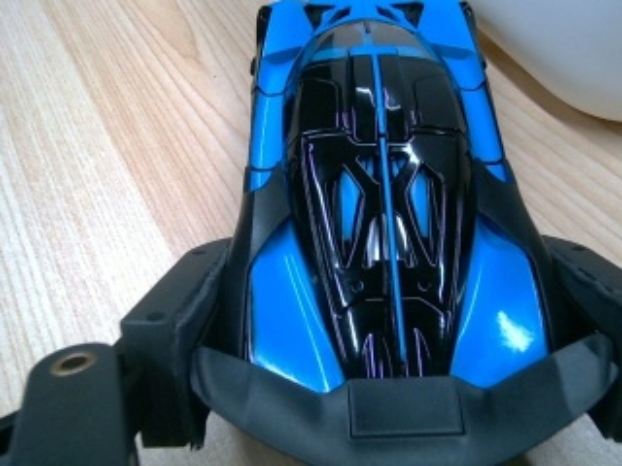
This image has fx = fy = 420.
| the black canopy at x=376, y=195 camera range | 78 mm |
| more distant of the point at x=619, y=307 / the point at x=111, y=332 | the point at x=111, y=332 |
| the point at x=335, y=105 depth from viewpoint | 87 mm |
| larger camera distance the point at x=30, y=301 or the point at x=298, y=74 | the point at x=30, y=301 |
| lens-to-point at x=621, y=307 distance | 61 mm |
